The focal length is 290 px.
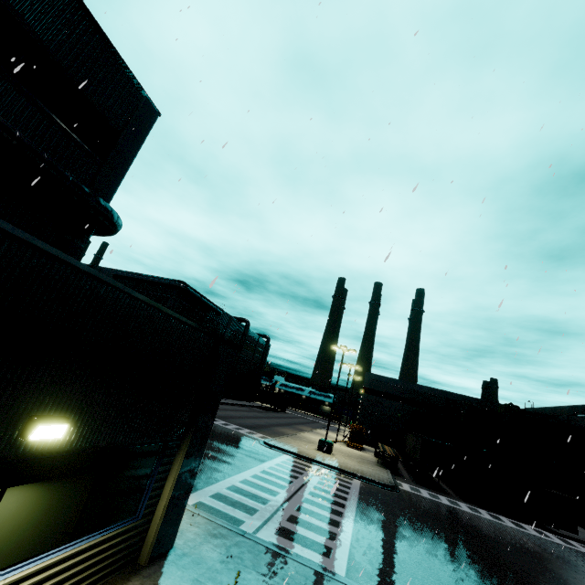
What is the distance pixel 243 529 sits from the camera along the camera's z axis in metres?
9.41

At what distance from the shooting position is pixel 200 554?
7078 millimetres

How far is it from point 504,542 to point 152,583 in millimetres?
19470

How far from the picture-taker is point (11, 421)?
3633 mm

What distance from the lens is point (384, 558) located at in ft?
33.6

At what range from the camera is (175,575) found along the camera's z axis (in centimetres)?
614

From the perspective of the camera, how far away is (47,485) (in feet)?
14.1

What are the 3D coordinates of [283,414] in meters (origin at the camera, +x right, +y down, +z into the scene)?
(-1.93, 27.14, 65.06)

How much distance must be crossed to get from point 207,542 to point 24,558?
475 centimetres

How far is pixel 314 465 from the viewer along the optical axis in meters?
21.9

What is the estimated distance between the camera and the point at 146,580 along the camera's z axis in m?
5.77

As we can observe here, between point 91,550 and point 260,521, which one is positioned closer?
point 91,550

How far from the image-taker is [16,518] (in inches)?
157

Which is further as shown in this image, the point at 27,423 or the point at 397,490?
the point at 397,490

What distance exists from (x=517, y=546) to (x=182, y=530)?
1903 centimetres

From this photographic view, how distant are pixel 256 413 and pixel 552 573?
134 feet

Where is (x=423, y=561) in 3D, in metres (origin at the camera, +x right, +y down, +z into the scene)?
(4.86, 9.97, 10.83)

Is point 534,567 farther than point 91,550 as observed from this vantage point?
Yes

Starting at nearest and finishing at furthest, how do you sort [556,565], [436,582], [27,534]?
[27,534] < [436,582] < [556,565]

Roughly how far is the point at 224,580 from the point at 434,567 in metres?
8.71

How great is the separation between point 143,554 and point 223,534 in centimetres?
268

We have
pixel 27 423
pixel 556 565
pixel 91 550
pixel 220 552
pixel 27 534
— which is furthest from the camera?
pixel 556 565

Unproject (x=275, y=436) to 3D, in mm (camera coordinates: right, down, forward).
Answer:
(-1763, 15012, 30500)
